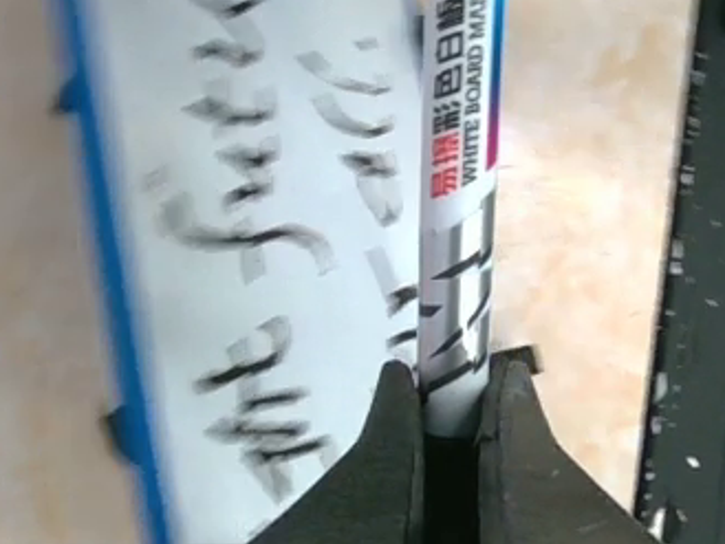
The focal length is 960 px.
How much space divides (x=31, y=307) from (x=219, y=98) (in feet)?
0.527

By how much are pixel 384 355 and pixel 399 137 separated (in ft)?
0.299

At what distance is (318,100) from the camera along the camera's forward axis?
12.41 inches

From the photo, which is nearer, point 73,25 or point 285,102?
point 73,25

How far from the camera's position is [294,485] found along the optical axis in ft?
0.850

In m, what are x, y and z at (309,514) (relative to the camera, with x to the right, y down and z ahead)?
(-0.005, 0.022, 0.089)

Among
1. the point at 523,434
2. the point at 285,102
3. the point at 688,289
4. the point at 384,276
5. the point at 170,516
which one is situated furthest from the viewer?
the point at 688,289

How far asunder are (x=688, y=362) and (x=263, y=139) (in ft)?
0.867

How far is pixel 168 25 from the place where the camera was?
250 mm

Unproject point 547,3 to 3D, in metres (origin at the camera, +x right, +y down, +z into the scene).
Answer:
(0.090, -0.130, 0.453)

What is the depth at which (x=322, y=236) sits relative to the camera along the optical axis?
0.300 m

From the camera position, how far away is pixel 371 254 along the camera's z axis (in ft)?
1.075

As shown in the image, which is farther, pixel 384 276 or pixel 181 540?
pixel 384 276

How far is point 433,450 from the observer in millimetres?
106

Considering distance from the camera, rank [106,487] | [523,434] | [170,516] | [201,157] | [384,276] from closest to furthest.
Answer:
[523,434] → [170,516] → [201,157] → [384,276] → [106,487]

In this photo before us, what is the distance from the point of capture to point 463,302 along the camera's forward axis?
5.06 inches

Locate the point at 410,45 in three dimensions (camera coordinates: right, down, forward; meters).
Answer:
(0.021, -0.094, 0.395)

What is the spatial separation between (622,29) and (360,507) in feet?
1.375

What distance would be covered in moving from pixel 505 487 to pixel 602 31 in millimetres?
404

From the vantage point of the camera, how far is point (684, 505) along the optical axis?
0.439m

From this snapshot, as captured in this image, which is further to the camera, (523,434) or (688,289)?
(688,289)

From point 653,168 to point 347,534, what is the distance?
408 mm

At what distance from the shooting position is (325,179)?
30.9 centimetres
